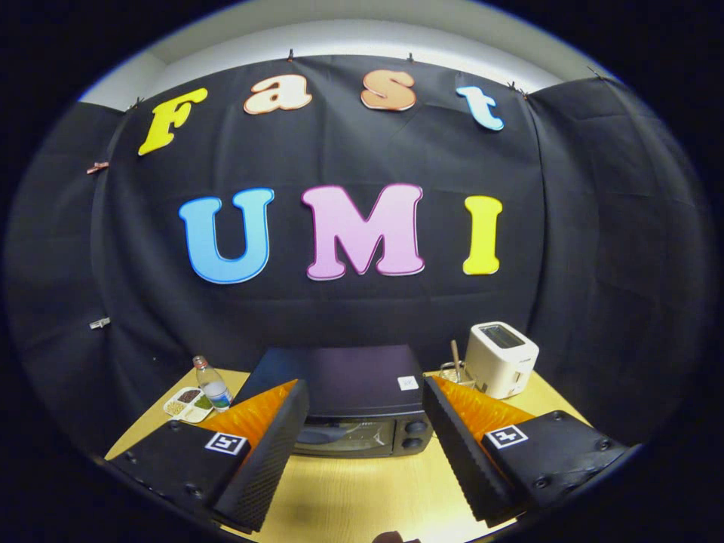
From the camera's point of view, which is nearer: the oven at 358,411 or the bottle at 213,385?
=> The oven
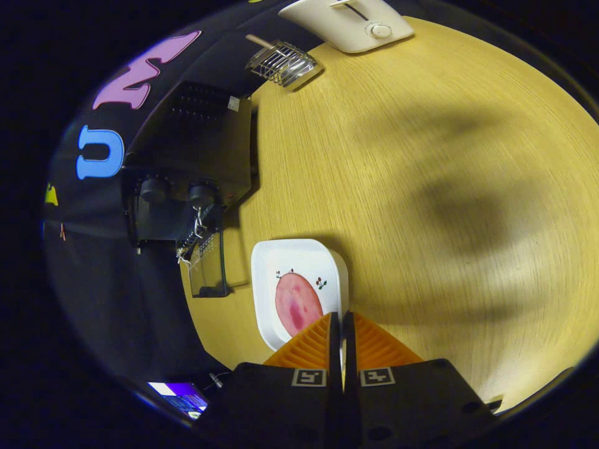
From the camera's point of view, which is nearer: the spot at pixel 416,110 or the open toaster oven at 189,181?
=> The spot at pixel 416,110
